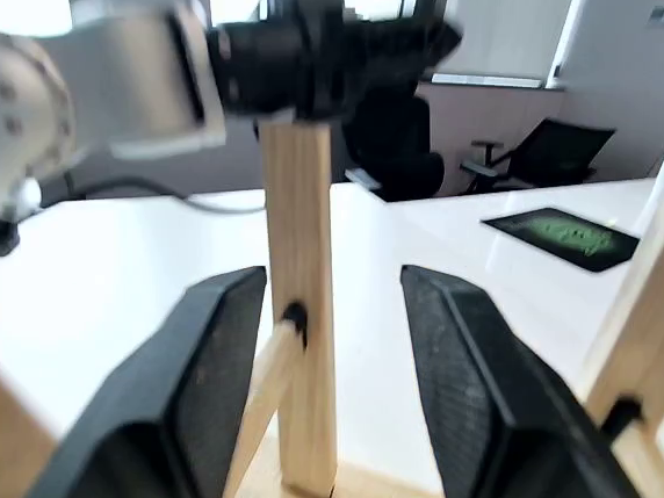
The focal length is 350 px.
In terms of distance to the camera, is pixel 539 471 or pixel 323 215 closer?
pixel 539 471

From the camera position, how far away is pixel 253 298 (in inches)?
3.54

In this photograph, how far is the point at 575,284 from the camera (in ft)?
1.80

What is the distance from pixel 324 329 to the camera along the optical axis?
0.18 m

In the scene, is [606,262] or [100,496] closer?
[100,496]

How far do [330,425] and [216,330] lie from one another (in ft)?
0.55

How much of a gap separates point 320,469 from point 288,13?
0.861 ft

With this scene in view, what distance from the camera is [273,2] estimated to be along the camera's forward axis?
7.56 inches

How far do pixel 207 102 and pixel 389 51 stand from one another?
0.10m

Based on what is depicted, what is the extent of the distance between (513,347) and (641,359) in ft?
0.38

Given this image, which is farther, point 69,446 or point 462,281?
point 462,281

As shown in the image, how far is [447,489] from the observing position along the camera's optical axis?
6.9cm

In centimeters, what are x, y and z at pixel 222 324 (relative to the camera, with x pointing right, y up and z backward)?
(-2.1, -1.5, -6.7)

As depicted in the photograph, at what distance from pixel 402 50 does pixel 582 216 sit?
32.34 inches

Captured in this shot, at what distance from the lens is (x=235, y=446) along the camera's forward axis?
0.08m

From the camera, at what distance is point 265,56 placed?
18.0cm

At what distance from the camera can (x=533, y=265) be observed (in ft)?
1.97

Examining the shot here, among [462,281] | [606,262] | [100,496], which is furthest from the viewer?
[606,262]

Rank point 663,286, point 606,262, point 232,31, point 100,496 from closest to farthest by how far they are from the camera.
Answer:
point 100,496 < point 663,286 < point 232,31 < point 606,262

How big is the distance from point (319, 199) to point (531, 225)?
0.73m

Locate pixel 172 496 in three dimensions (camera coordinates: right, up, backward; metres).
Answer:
(-0.028, -0.044, -0.060)

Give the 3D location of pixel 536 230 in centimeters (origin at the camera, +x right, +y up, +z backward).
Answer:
(41.9, 3.7, -73.7)

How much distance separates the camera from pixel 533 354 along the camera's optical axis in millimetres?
62
